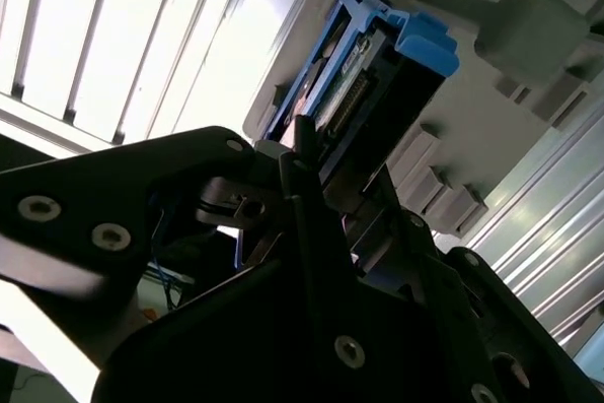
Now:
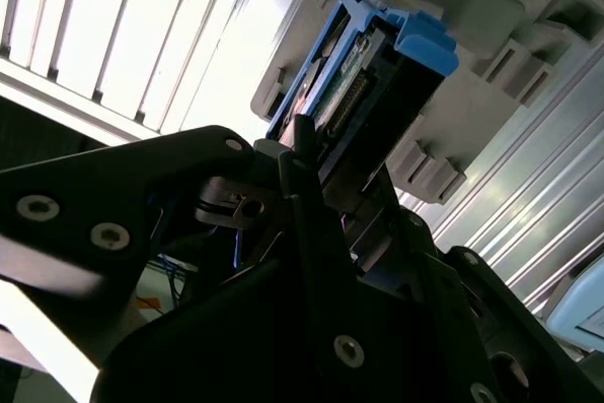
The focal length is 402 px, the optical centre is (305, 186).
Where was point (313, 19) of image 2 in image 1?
[315, 30]
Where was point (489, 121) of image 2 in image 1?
[514, 144]
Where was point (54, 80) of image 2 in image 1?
[19, 99]
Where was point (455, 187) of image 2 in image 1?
[474, 219]
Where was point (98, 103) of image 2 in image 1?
[71, 123]
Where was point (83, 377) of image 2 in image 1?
on the gripper
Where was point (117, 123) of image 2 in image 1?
[91, 146]
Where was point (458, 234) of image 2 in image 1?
hidden
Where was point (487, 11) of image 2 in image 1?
[541, 29]
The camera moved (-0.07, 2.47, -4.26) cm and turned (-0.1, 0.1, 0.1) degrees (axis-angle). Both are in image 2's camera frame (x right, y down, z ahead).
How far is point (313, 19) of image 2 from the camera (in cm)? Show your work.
In image 1: (315, 30)
Lens distortion: small
Without the rotation = (315, 30) rotated by (0.1, -0.1, -0.1) degrees = (314, 29)
Disparity in y = 29 - 19 = 10 px
Pixels from centre = 29 - 186 = -157 px
Depth = (focal length · move down - pixels from centre · move ahead) / disparity = (402 · 2.47 - (-157) · (-4.26)) / 10 = (992.94 - 668.82) / 10 = 324.12 / 10 = 32.4 cm
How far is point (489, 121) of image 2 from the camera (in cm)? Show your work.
In image 1: (514, 144)
Lens distortion: small
Without the rotation = (514, 144) rotated by (0.1, -0.1, -0.1) degrees = (513, 143)
Disparity in x = 513 - 489 = 24 px
Pixels from centre = 513 - 305 = 208 px
Depth = (focal length · move right - pixels from centre · move ahead) / disparity = (402 · (-0.07) - 208 · (-4.26)) / 24 = (-28.14 - (-886.08)) / 24 = 857.94 / 24 = 35.7 cm
